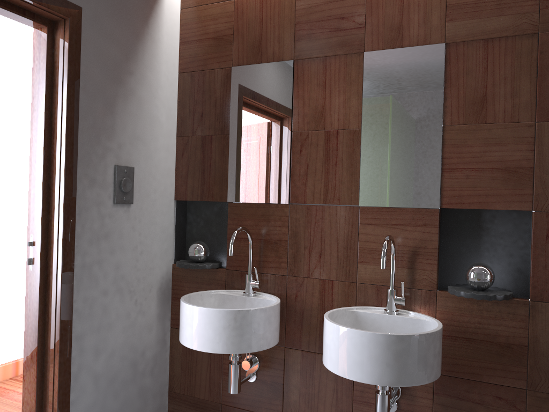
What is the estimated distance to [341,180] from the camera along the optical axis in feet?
6.56

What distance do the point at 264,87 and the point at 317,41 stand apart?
311mm

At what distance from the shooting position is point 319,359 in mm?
2034

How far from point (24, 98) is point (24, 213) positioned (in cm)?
81

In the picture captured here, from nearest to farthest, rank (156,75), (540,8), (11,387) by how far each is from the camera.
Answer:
(540,8), (156,75), (11,387)

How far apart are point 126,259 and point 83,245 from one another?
0.26m

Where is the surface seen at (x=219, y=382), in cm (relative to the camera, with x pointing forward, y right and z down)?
(225, -26, 83)

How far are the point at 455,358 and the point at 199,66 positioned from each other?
1722mm

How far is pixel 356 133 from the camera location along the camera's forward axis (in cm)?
197

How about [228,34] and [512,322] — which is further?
[228,34]

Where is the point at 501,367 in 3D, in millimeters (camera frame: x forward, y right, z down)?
(1732, 825, 587)

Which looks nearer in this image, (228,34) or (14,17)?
(14,17)

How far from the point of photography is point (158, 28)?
2230 millimetres

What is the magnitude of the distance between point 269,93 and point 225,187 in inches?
19.0

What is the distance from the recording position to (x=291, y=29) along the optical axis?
83.0 inches

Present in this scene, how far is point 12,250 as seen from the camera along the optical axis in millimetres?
3310

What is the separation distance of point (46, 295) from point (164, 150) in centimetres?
85

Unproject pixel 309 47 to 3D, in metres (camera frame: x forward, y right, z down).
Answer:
(2.07, 0.15, -0.69)

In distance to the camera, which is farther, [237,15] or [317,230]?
[237,15]

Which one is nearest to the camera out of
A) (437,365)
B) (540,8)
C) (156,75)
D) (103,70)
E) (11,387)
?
(437,365)

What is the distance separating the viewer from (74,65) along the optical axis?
1801mm

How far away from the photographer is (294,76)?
210cm

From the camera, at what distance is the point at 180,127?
236cm
